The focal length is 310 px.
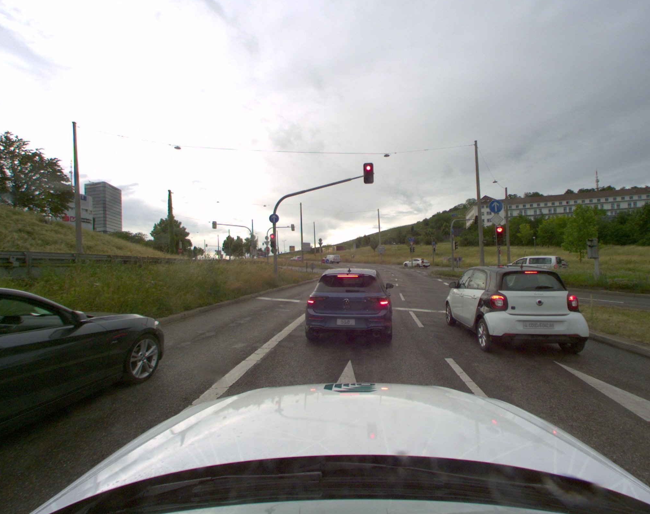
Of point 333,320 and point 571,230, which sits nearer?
point 333,320

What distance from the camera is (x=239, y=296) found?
43.4ft

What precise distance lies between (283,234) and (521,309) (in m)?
15.9

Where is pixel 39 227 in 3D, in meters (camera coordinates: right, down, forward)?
(-26.22, -2.64, 30.88)

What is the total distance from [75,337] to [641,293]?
2142cm

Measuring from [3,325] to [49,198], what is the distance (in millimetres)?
42385

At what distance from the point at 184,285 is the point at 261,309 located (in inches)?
108

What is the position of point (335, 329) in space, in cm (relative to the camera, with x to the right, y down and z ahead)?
(20, 132, 574)

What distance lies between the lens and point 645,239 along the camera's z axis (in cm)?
6519

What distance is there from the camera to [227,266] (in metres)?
16.0

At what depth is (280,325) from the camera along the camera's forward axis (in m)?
7.91

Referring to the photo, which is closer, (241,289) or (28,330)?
(28,330)

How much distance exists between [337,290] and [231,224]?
4043cm

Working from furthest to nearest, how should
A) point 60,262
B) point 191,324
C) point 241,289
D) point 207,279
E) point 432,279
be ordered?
point 432,279 > point 241,289 > point 207,279 > point 60,262 > point 191,324

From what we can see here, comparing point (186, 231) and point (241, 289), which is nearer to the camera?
point (241, 289)

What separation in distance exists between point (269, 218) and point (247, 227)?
2607 cm

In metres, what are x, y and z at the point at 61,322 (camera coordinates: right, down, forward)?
(-2.52, 0.63, 3.18)

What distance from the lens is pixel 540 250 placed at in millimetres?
59428

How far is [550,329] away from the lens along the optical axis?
490cm

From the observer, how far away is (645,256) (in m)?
42.3

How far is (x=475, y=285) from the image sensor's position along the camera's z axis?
21.2 feet

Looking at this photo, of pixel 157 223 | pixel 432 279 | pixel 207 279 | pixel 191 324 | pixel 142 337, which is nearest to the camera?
pixel 142 337

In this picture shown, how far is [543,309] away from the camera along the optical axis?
16.3 feet
